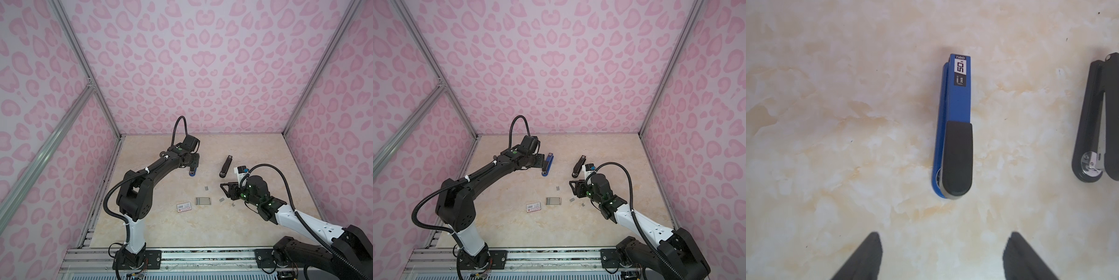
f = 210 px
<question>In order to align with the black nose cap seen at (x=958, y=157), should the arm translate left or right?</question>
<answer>Right.</answer>
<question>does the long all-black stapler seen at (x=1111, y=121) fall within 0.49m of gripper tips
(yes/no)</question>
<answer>Yes.</answer>
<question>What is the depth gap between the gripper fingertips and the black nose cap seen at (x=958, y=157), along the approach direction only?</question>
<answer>0.091m.</answer>
